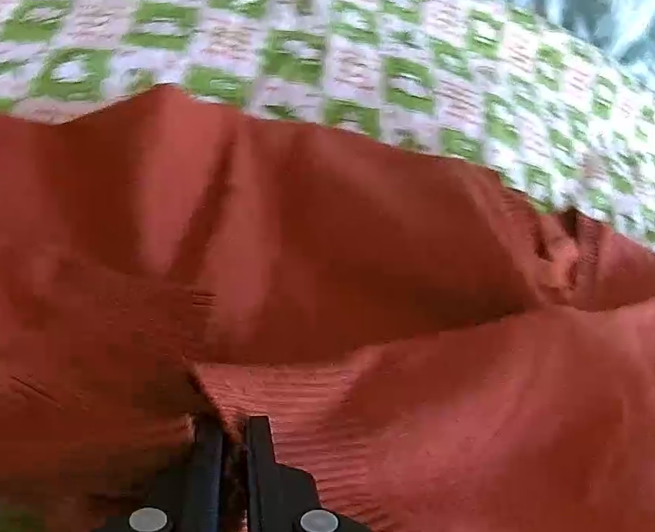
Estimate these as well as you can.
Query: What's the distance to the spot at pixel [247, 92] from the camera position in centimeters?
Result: 27.6
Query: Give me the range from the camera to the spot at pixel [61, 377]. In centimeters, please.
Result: 13.4
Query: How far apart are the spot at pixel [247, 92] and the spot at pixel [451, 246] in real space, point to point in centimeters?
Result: 15.1
